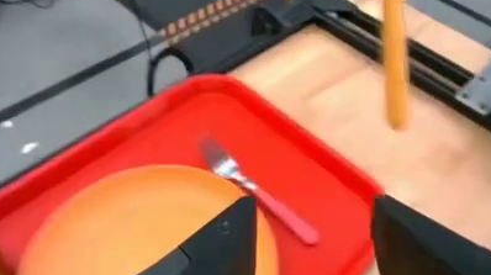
How far must the end effector move forward until its tips are level with the plate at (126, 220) (cm)? Return JSON.
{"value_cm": 29.6}
How far left or right should I steer the arm to line up with the plate (cm)? Return JSON. Count right as positive.
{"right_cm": -18.3}
In the wrist image, what vertical offset does the plate have from the end effector's pointing axis (cm)? Return JSON. Positive means down.
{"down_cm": 17.4}
